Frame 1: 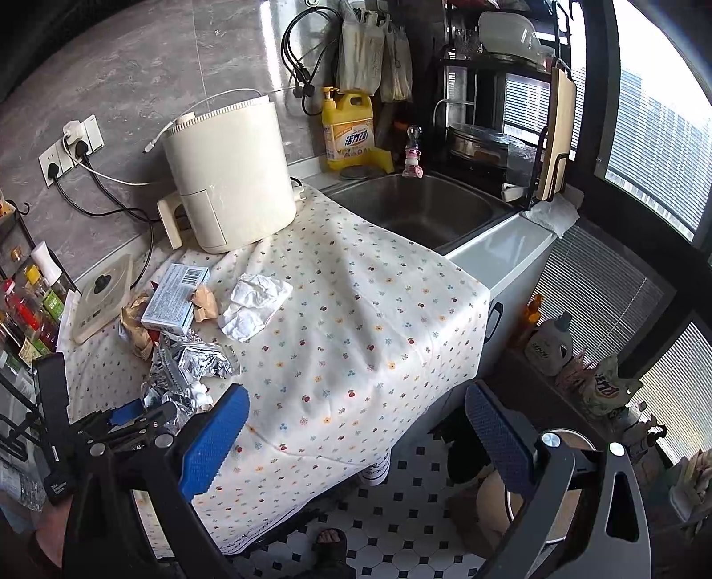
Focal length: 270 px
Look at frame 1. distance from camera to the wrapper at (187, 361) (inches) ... 9.3
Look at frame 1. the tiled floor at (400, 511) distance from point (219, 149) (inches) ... 48.8
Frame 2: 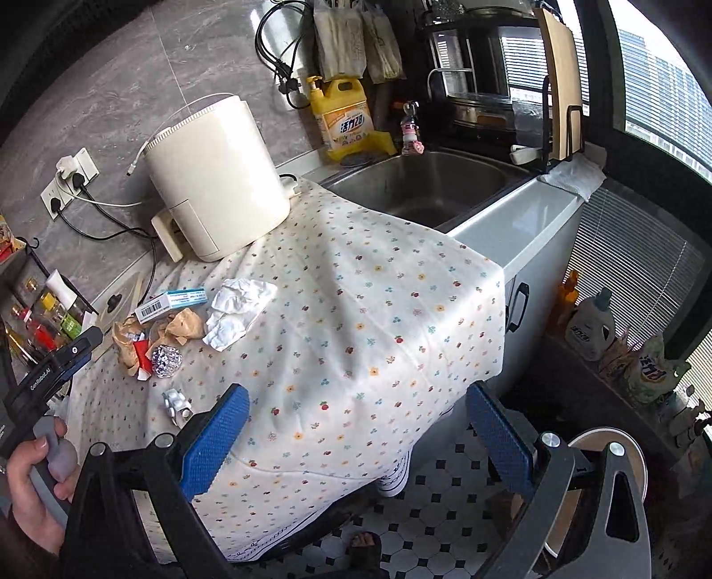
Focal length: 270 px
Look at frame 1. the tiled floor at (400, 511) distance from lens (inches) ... 33.4
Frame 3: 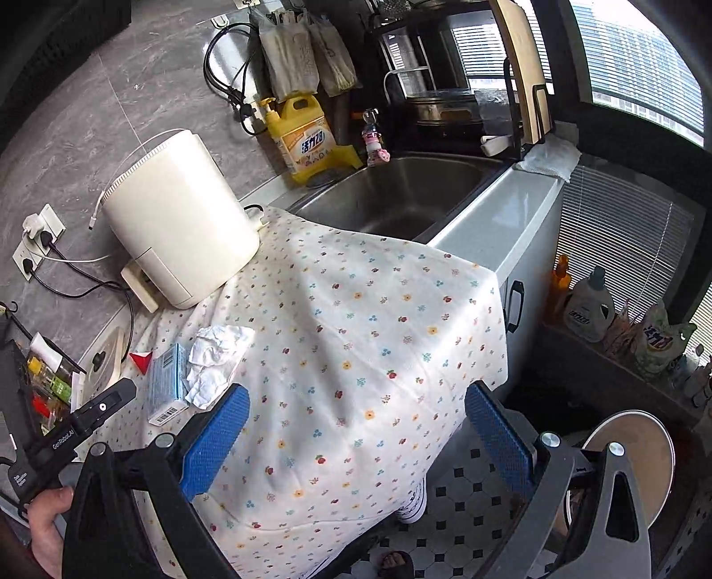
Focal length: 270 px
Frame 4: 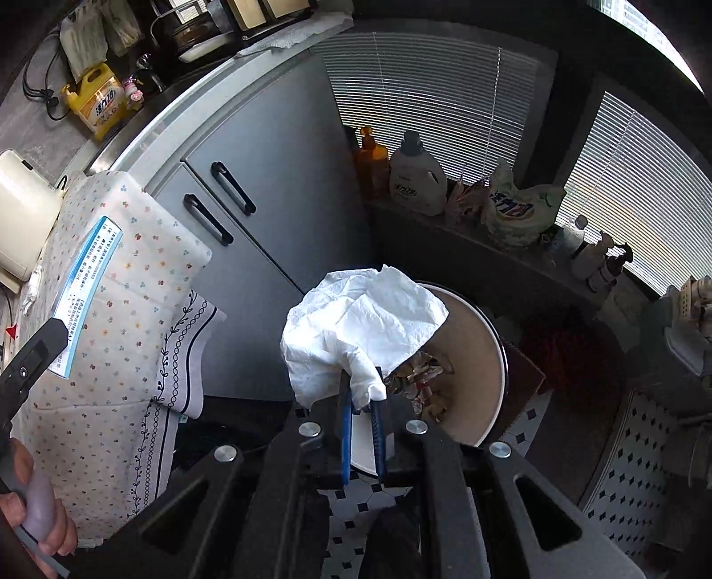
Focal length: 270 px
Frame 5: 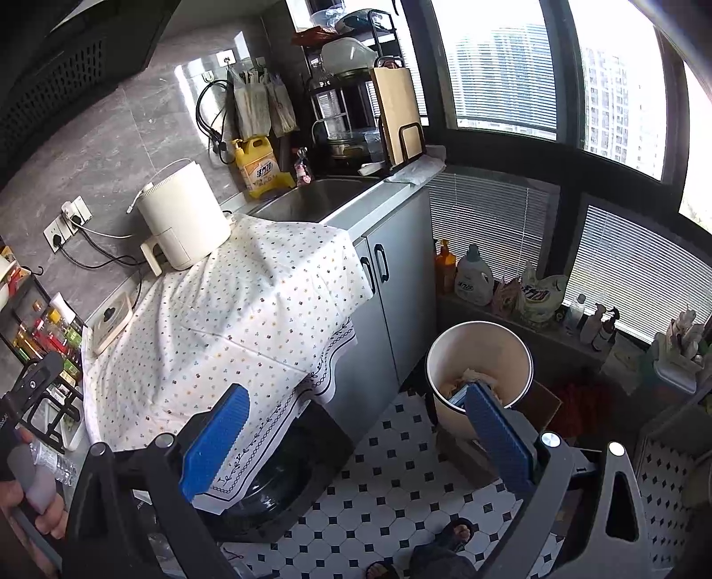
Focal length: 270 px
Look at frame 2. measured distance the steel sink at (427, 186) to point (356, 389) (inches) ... 22.0
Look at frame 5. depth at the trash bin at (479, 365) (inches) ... 27.4
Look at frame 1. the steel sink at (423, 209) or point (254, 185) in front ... point (254, 185)
